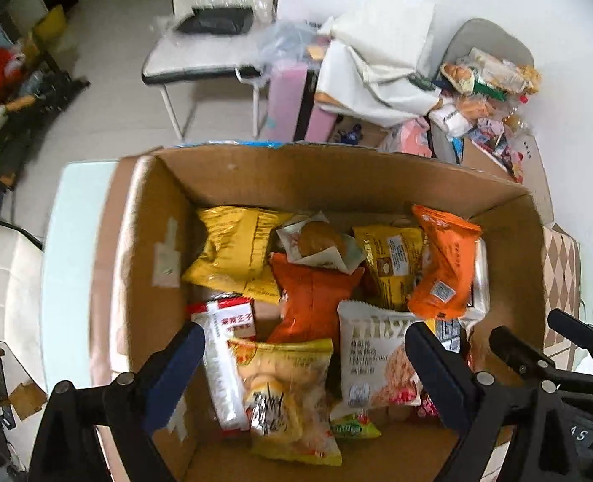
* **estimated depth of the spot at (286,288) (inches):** 8.0
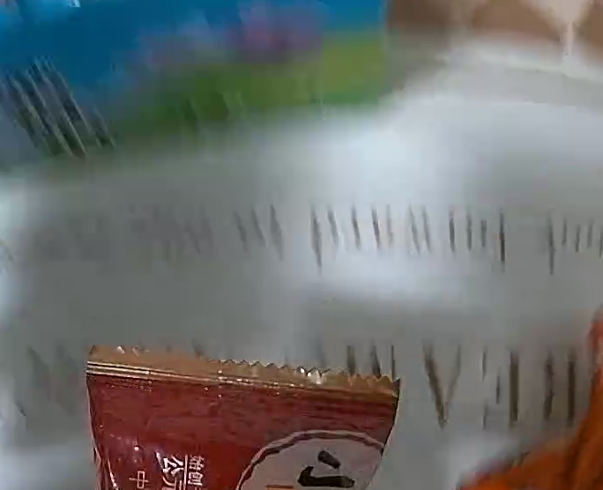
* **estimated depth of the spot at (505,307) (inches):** 8.2
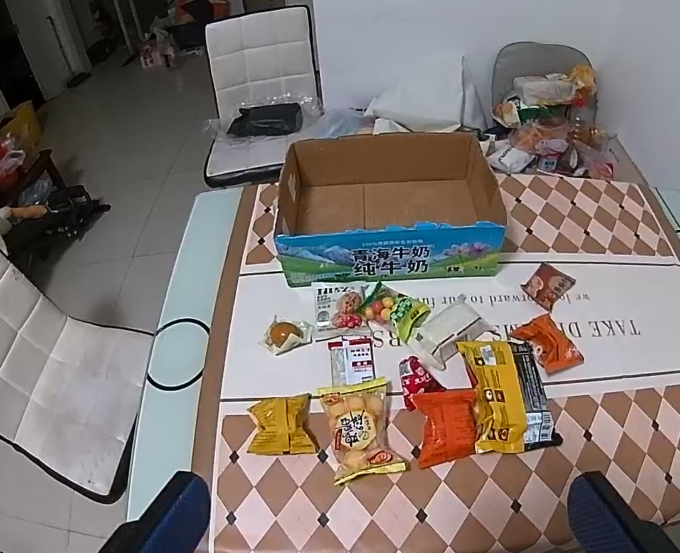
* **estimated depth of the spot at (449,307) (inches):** 23.2
